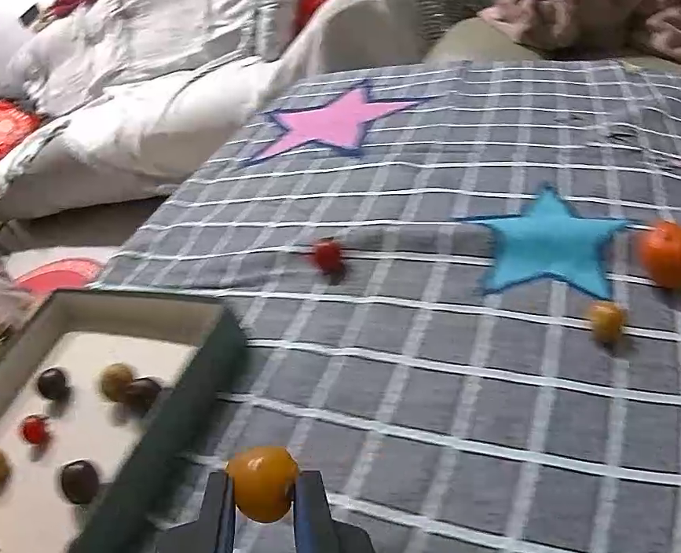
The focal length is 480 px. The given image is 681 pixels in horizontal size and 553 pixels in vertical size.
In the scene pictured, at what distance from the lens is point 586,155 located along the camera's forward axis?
0.366 m

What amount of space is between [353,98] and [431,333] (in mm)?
418

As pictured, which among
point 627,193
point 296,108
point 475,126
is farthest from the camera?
point 296,108

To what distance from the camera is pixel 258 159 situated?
1.739 ft

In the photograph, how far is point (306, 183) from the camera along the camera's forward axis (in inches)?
17.77

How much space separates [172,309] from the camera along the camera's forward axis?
1.057 feet

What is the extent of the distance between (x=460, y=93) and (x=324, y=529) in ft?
1.754

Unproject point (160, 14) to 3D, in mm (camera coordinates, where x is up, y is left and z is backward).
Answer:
(1151, 690, -1740)

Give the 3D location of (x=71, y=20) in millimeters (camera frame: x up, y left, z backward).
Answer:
(1421, 1288, -1985)

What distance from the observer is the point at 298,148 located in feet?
1.704

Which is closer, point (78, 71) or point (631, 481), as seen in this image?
point (631, 481)

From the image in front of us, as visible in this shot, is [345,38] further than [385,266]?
Yes

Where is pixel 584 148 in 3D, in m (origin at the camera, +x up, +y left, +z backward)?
(0.119, -0.215, -0.376)

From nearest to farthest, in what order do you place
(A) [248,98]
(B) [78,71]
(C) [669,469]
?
(C) [669,469] < (A) [248,98] < (B) [78,71]

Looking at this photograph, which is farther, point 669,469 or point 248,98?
point 248,98

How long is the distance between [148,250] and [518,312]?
33.9cm

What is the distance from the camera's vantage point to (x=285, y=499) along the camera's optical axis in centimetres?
11.3

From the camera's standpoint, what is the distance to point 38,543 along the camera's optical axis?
21.6 centimetres

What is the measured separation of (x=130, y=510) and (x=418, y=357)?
0.178 m

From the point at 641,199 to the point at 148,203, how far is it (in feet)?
6.363

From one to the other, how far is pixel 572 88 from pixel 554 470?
0.449 m

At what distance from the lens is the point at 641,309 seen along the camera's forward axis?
0.242 metres

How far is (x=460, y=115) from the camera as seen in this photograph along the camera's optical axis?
1.569 ft
